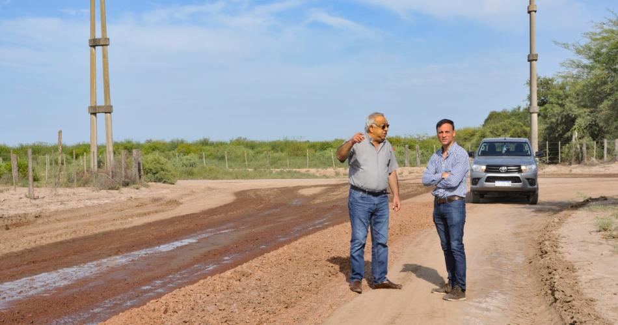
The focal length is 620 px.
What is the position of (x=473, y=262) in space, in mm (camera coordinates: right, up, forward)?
(2497, -1507, 9328)

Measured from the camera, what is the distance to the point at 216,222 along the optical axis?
1620cm

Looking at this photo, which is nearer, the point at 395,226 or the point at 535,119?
the point at 395,226

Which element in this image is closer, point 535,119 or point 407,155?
point 535,119

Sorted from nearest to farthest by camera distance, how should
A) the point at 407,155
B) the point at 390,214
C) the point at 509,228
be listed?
the point at 509,228 → the point at 390,214 → the point at 407,155

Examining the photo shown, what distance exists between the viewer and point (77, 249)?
11914 mm

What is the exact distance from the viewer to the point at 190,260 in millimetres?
10523

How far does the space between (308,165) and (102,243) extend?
43020 millimetres

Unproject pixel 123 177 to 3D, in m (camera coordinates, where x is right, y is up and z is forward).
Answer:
(-8.22, -0.66, 27.27)

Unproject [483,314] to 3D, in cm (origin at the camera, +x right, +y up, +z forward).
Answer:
(180, -157, 636)

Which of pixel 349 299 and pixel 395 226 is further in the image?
pixel 395 226

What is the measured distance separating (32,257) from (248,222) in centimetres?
610

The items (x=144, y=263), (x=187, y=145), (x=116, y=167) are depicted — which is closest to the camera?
(x=144, y=263)

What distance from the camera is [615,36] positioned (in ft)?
49.0

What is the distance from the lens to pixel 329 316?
6379 millimetres

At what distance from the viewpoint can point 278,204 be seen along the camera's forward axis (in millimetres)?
21109

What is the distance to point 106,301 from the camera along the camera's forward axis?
7.62m

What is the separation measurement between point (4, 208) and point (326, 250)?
41.4ft

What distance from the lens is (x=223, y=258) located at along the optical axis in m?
10.6

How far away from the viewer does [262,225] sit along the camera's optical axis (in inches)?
604

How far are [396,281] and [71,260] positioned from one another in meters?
5.90

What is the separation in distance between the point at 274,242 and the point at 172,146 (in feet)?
210

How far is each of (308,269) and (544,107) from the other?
43.2 metres
